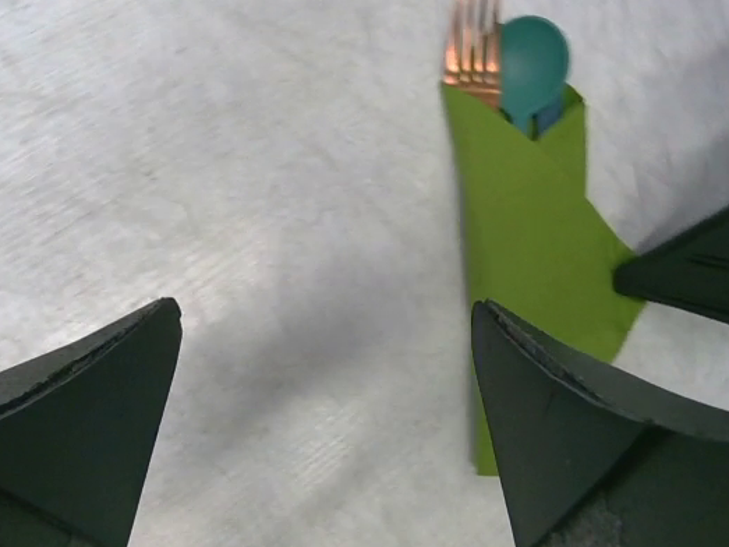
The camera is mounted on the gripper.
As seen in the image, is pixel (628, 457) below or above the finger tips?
In the image, pixel (628, 457) is below the finger tips.
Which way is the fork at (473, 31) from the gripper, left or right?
Going by the photo, right.
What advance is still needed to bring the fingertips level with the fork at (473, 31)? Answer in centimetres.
16.9 cm along the approach axis.
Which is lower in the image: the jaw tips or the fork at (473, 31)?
In the image, the jaw tips appear lower than the fork at (473, 31).
